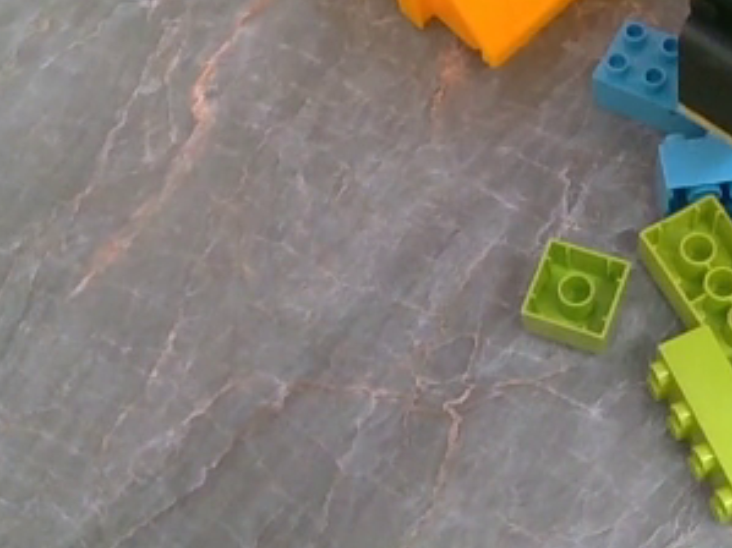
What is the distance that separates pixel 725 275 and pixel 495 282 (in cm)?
8.9

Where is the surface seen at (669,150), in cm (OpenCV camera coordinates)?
(11.3, -4.6, 35.0)

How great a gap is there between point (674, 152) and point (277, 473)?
0.19m

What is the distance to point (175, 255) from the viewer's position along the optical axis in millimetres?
413

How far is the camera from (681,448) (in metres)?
0.34

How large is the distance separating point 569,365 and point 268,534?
12.8 centimetres

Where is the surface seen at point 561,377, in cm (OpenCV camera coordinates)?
(7.4, 3.9, 35.5)

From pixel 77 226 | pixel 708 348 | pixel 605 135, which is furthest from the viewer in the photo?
pixel 77 226

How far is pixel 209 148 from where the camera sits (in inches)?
16.99

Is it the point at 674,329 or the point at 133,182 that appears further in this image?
the point at 133,182

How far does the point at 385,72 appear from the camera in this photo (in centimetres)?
42.8

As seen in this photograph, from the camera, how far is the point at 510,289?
0.37 metres

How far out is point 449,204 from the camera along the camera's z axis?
1.295 feet

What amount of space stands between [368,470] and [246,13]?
224 mm

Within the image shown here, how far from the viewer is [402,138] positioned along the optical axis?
0.41 m

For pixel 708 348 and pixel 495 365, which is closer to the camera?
pixel 708 348

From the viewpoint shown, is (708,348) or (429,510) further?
(429,510)

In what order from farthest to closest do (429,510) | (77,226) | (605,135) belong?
(77,226), (605,135), (429,510)

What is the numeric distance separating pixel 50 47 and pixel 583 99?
0.25 m

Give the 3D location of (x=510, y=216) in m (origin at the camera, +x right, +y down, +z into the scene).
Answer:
(0.059, -0.023, 0.387)

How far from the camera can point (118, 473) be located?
38.0 centimetres

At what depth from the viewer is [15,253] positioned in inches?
16.96

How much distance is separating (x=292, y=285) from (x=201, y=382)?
5.2 centimetres
